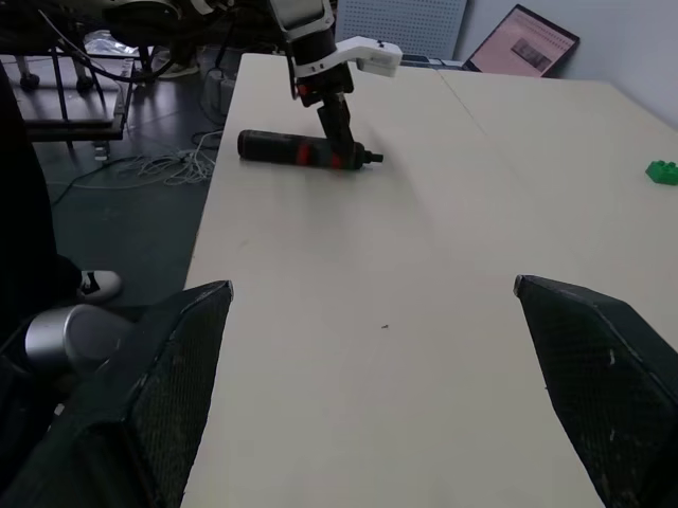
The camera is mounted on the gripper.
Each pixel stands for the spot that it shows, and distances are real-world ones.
Q1. Estimate the distance that separates the spot at (326, 120) and the spot at (106, 163). No need to be exact.
A1. approx. 1.34 m

Q2. How far back from the lens is the spot at (498, 139)? No need to be exact.
A2. approx. 0.59 m

Q3. What is the depth value of the spot at (326, 120)? No need to be exact.
A3. approx. 0.46 m

Q4. Give the depth of the spot at (106, 163) relative to the camera. No need to be exact.
A4. approx. 1.50 m

Q5. Taking the spot at (586, 330) as the reference, how far behind it is the spot at (227, 256) in depth? No need to be exact.
A5. approx. 0.28 m

Q6. Say the depth of the spot at (213, 316). No need to be exact.
A6. approx. 0.09 m

Q7. Depth reading at the spot at (493, 42)? No need to be exact.
A7. approx. 1.08 m

